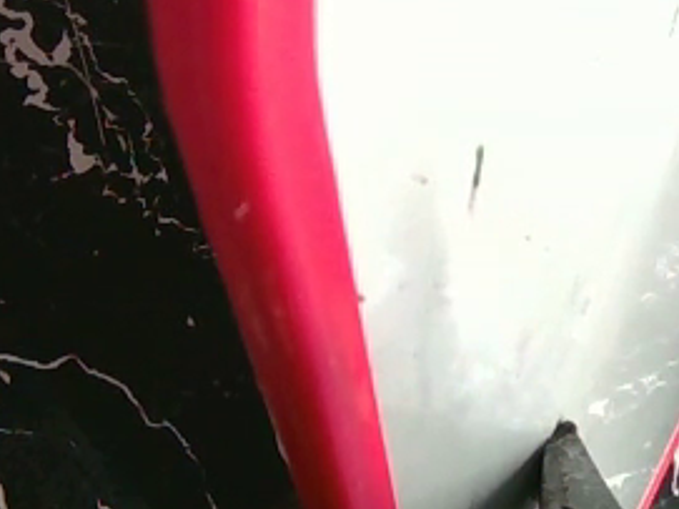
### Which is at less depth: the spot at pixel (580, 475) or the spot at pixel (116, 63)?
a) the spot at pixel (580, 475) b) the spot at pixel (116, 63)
a

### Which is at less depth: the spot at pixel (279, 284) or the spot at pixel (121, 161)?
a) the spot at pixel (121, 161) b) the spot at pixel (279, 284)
b

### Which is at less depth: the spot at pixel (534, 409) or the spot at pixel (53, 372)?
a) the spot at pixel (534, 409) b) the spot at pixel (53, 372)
a

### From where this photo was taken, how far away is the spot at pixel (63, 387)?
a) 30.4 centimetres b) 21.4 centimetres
b

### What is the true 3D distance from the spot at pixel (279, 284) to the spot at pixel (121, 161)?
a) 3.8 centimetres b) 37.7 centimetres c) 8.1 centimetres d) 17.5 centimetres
d

